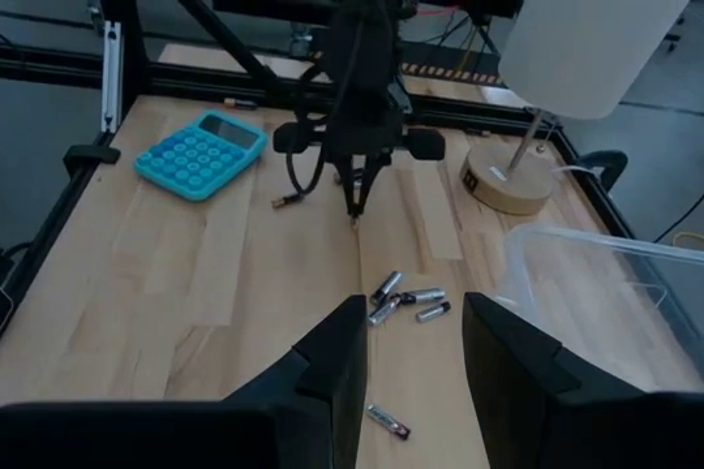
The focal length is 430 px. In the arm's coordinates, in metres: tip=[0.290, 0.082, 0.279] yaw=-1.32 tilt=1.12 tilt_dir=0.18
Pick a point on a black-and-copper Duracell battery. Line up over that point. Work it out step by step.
Black-and-copper Duracell battery: at (383, 418)
Going straight down, the gripper lands: below the picture
Offset right in the picture ≈ 0.047 m
Offset up in the picture ≈ 0.081 m
Picture right, in the arm's axes = (cos(yaw), sin(yaw)) = (cos(-1.32), sin(-1.32)) = (0.248, -0.969)
Picture up, in the arm's axes = (-sin(yaw), cos(yaw)) = (0.969, 0.248)
Move = offset right × picture right + offset up × picture up = 0.047 × (0.248, -0.969) + 0.081 × (0.969, 0.248) = (0.090, -0.025) m
Goal = tip + move = (0.290, 0.082) + (0.090, -0.025) = (0.380, 0.057) m
Distance to move = √(0.090² + (-0.025)²) = 0.093 m
Lined up already (within 0.02 m)? 0.093 ≥ 0.02, so no
